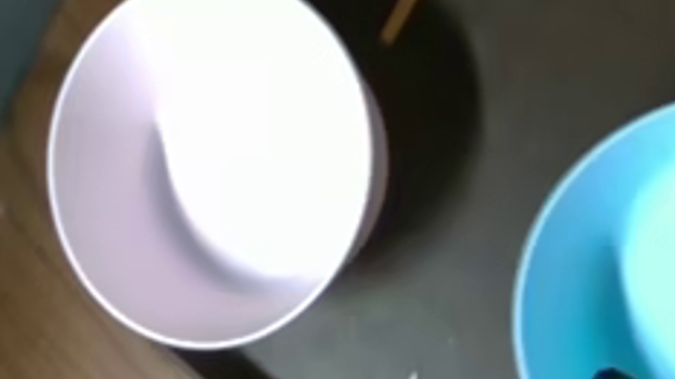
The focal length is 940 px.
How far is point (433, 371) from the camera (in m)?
0.30
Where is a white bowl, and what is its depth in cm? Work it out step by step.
Location: (218, 163)
Endpoints: (88, 39), (330, 280)
Apparent size = √((330 − 88)² + (280 − 39)²) = 342 px
True size ≈ 11.4 cm
Distance from the camera = focal length × true size ÷ apparent size = 940 × 11.4 ÷ 342 = 31.3 cm
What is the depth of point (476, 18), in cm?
30.7
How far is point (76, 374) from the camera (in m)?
0.37
